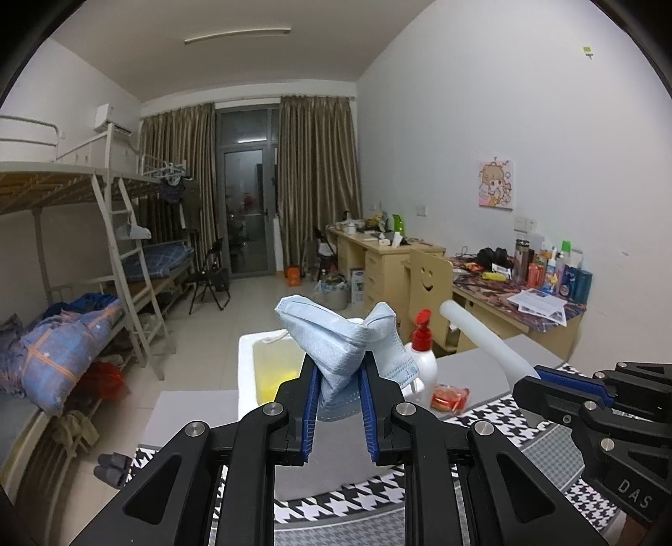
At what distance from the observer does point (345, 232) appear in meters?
2.753

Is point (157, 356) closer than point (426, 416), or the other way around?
point (426, 416)

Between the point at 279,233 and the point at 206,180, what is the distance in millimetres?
1349

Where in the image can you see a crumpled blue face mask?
(336, 340)

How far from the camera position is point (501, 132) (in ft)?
3.635

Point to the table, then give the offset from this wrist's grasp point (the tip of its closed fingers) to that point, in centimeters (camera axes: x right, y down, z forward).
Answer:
[483, 370], offset (31.6, 13.4, 35.0)

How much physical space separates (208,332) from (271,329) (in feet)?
2.048

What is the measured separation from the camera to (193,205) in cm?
288.7

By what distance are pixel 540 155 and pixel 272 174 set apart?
3380 millimetres

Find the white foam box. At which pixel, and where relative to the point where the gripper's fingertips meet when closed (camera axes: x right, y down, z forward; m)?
(248, 370), offset (-0.097, 0.050, 0.131)

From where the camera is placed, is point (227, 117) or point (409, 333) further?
point (227, 117)

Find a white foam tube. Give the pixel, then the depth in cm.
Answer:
[483,336], 13.9 cm

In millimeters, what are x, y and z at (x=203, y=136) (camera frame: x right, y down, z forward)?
(-1895, -2191, 2782)

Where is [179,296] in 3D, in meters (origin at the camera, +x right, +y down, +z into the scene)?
(-2.125, 0.058, 3.006)

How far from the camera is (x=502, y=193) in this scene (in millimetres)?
1244

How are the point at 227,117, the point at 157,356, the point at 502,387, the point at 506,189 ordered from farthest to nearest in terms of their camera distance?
the point at 227,117 > the point at 157,356 > the point at 506,189 > the point at 502,387

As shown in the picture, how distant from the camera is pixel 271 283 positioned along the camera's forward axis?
11.579 feet

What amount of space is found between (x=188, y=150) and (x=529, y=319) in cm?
403.7

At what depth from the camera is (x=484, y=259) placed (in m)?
1.232

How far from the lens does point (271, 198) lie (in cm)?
353.1

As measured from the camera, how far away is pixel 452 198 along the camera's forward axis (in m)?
1.739
